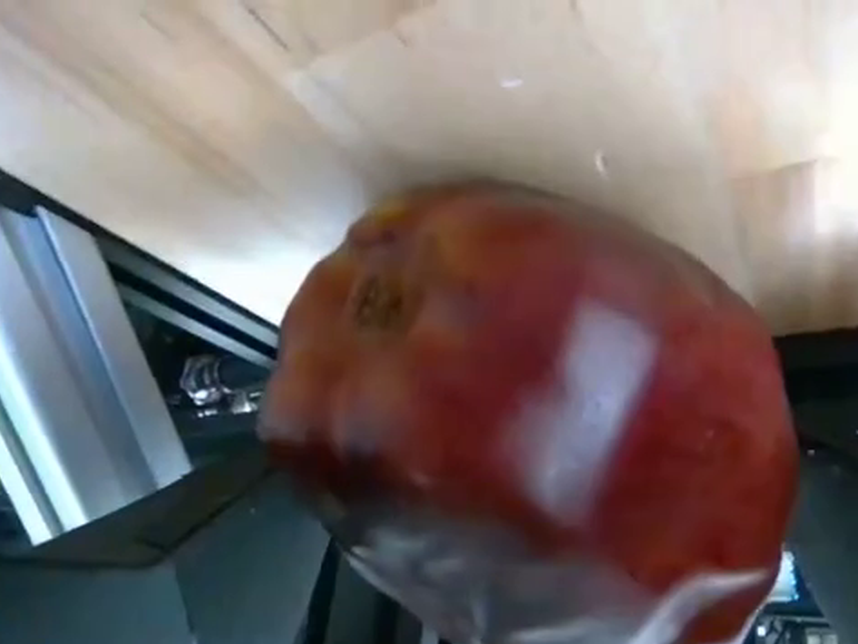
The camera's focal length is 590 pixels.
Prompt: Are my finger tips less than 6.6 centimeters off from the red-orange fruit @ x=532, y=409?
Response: yep

